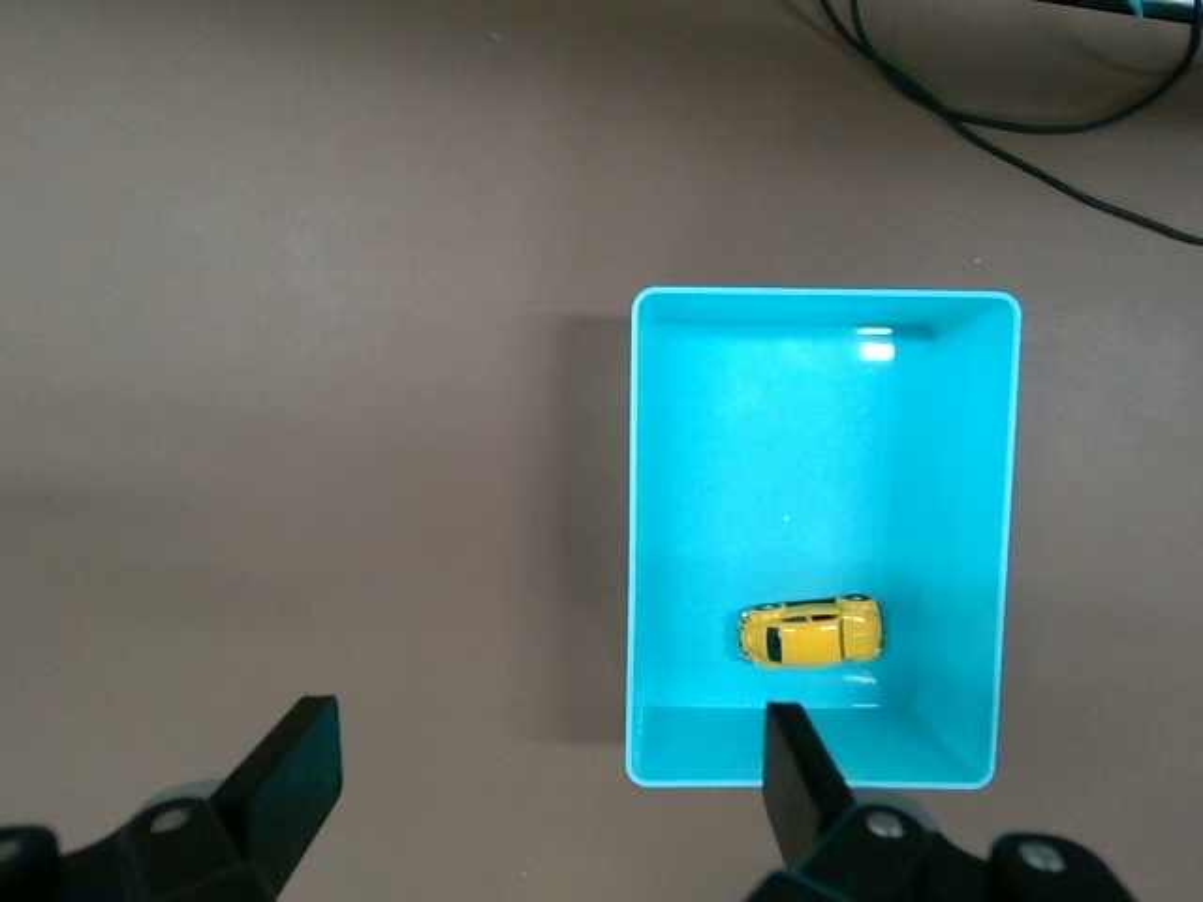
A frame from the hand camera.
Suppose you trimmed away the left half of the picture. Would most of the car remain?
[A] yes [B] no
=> [A] yes
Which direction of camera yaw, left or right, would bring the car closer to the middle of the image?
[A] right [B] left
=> [A] right
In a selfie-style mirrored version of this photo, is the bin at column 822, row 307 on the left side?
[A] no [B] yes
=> [B] yes
